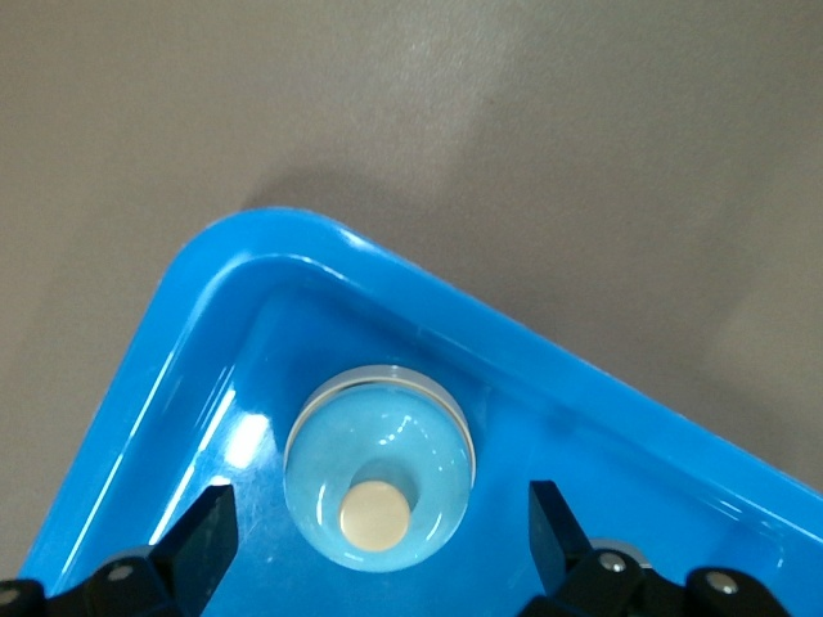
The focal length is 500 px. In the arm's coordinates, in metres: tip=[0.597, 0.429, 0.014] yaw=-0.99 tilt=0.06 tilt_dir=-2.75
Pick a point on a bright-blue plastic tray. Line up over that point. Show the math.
Bright-blue plastic tray: at (154, 386)
Where the gripper would land: (381, 491)
Error right in the picture ~ -0.060 m
Error up in the picture ~ 0.043 m
Picture right, in the arm's axes = (cos(yaw), sin(yaw)) = (cos(-0.99), sin(-0.99)) = (0.549, -0.836)
Picture up, in the arm's axes = (-sin(yaw), cos(yaw)) = (0.836, 0.549)
Move = error right * picture right + error up * picture up = -0.060 * (0.549, -0.836) + 0.043 * (0.836, 0.549) = (0.003, 0.074) m
Goal = tip + move = (0.597, 0.429) + (0.003, 0.074) = (0.600, 0.503) m
Length of the move = sqrt(0.003**2 + 0.074**2) = 0.074 m
Already lined up (within 0.02 m)? 0.074 >= 0.02, so no
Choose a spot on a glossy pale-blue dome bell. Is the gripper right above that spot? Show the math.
Glossy pale-blue dome bell: at (378, 465)
Where the gripper would land: (381, 491)
Error right in the picture ~ 0.001 m
Error up in the picture ~ 0.020 m
Picture right, in the arm's axes = (cos(yaw), sin(yaw)) = (cos(-0.99), sin(-0.99)) = (0.549, -0.836)
Picture up, in the arm's axes = (-sin(yaw), cos(yaw)) = (0.836, 0.549)
Move = error right * picture right + error up * picture up = 0.001 * (0.549, -0.836) + 0.020 * (0.836, 0.549) = (0.017, 0.010) m
Goal = tip + move = (0.597, 0.429) + (0.017, 0.010) = (0.614, 0.439) m
Length of the move = sqrt(0.017**2 + 0.010**2) = 0.01972 m
Lined up (within 0.02 m)? 0.01972 < 0.02, so yes
